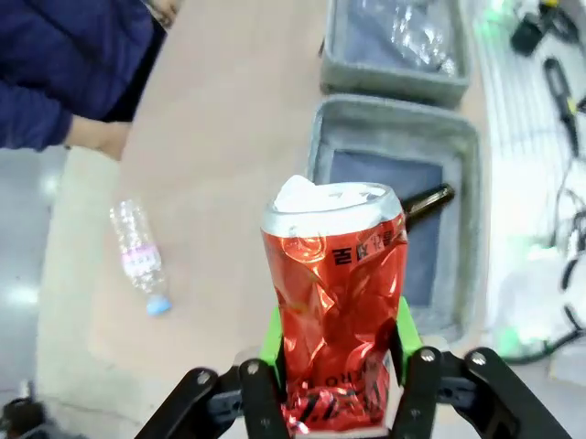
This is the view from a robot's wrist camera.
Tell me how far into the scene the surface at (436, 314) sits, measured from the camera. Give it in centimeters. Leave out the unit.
40.7
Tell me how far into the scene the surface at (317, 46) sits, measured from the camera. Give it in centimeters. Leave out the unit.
50.3
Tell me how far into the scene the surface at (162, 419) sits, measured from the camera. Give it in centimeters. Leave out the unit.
8.1
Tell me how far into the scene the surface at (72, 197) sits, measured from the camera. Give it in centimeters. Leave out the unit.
152.4
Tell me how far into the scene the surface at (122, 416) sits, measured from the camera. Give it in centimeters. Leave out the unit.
128.3
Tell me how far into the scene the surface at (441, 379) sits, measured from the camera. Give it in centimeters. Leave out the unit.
9.4
